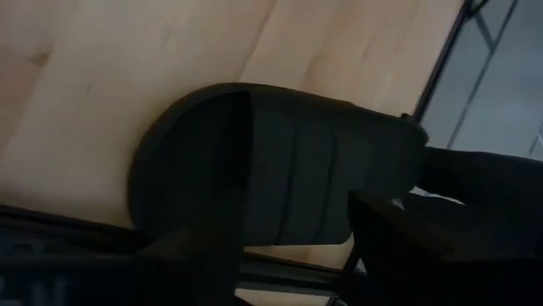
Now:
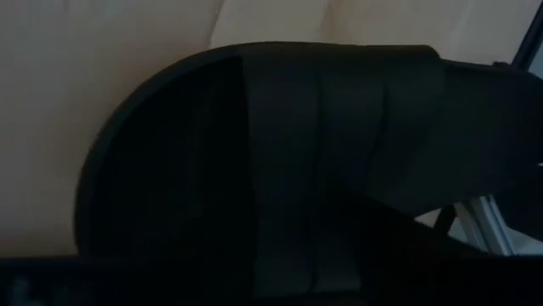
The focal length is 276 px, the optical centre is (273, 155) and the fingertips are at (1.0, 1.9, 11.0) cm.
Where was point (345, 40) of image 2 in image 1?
[316, 90]
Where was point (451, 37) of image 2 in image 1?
[378, 95]
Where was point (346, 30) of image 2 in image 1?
[318, 84]
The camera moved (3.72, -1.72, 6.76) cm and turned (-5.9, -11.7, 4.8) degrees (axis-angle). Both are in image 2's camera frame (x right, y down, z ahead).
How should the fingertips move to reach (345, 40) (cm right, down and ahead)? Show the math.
Same point in image 1: (316, 90)
Lens distortion: small
With the camera's turn undone = (316, 90) rotated by (5.9, 11.7, -4.8) degrees = (371, 48)
Parallax in x = 371 - 345 = 26 px
Pixels from centre = 371 - 273 = 98 px
Depth = (focal length · move right - pixels from centre · move ahead) / parallax = (276 · 3.72 - 98 · 6.76) / 26 = (1026.72 - 662.48) / 26 = 364.24 / 26 = 14.0 cm
Right of the camera = (x - centre x) · depth / focal length = (345 - 273) · 14.0 / 276 = 3.7 cm
Down from the camera = (y - centre y) · depth / focal length = (40 - 155) · 14.0 / 276 = -5.8 cm
From the fingertips = (right, down, depth) - fingertips = (3.7, -5.8, 14.0) - (1.0, 1.9, 11.0) = (2.7, -7.7, 3.0) cm
Would the fingertips close on that exact spot? no
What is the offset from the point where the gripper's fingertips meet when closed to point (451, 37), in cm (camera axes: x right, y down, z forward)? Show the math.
Same point in image 1: (378, 95)
Lens distortion: small
With the camera's turn undone = (378, 95) rotated by (5.9, 11.7, -4.8) degrees = (446, 43)
Parallax in y = 43 - 37 = 6 px, too small to triangulate
Estimated depth ≈ 16.4 cm
Right of the camera ≈ 10.8 cm
Down from the camera ≈ -7.1 cm
From the fingertips = (right, down, depth) - fingertips = (10.8, -7.1, 16.4) - (1.0, 1.9, 11.0) = (9.8, -9.0, 5.4) cm
Would the fingertips close on that exact spot? no
